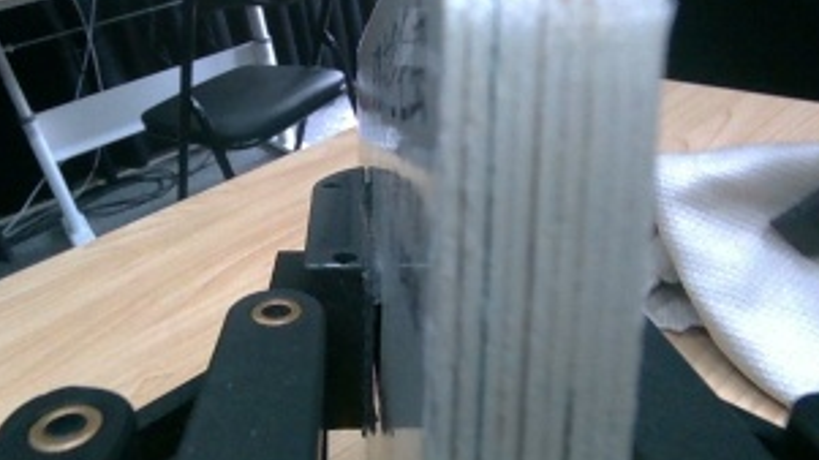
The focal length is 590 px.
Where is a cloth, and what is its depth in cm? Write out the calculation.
Location: (814, 319)
Edges: (784, 145), (784, 401)
Apparent size = 401 - 145 = 256 px
Physical size ≈ 10.5 cm
Distance = focal length * physical size / apparent size = 590 * 10.5 / 256 = 24.2 cm
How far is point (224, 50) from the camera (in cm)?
209.2
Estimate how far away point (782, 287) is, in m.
0.25
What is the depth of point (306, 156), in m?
0.52
